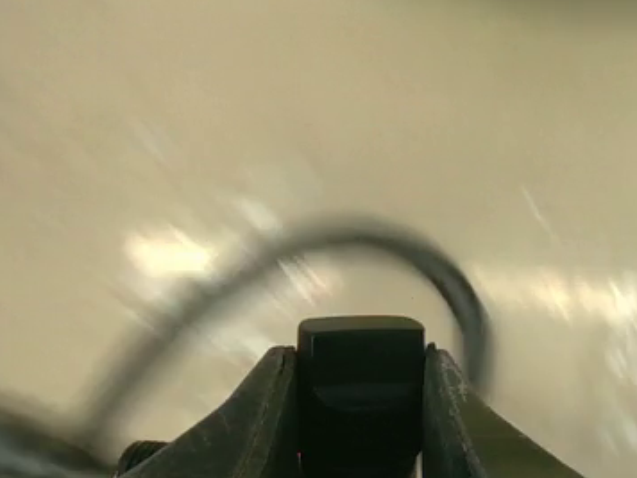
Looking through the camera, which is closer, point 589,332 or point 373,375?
point 373,375

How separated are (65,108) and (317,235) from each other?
0.128m

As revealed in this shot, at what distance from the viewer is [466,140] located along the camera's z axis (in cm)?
28.3

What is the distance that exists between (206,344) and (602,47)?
0.659ft

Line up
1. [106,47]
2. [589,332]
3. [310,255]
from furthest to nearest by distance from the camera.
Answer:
[106,47], [310,255], [589,332]

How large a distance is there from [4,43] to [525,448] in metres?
0.316

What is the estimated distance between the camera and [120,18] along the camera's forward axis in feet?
1.048

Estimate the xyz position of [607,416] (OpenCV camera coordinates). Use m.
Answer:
(0.113, 0.069, 0.263)

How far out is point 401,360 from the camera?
0.133m

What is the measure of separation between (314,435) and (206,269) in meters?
0.179

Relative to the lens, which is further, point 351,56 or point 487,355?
point 351,56

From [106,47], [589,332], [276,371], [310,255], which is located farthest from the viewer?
[106,47]

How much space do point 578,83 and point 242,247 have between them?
0.498 feet

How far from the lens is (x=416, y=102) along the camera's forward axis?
288 mm

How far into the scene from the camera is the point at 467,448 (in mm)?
88

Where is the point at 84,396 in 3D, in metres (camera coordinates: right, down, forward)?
(-0.101, 0.069, 0.310)

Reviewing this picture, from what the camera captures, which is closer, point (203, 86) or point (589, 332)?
point (589, 332)

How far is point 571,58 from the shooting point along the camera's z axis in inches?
10.88

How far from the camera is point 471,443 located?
3.53 inches

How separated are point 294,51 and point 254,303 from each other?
0.351ft

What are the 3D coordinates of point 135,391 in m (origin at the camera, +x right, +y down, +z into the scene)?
(-0.078, 0.066, 0.305)

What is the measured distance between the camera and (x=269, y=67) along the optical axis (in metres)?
0.303

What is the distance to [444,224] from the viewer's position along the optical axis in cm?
28.2
